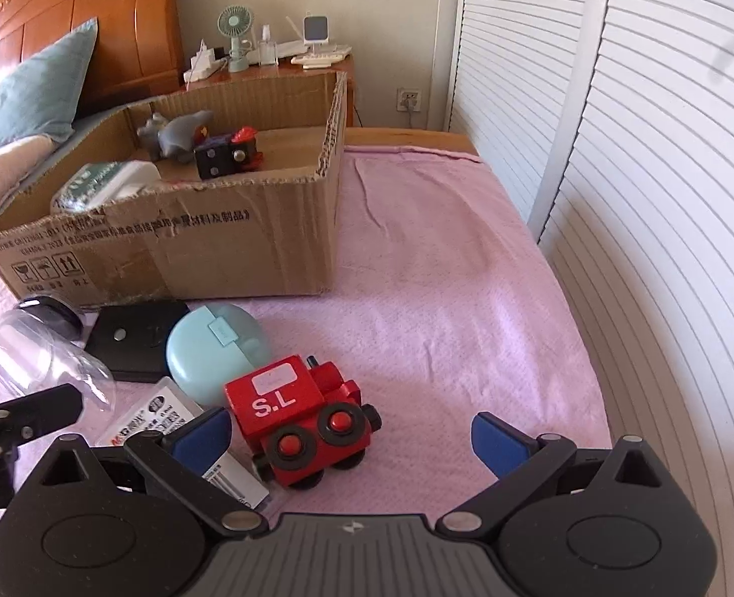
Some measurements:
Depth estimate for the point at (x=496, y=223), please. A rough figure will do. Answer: 27 centimetres
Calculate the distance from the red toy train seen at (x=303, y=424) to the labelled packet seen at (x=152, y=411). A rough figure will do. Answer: 8 centimetres
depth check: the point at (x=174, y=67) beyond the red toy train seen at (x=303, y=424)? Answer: yes
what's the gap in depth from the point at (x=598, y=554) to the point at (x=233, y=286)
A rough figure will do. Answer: 16 centimetres
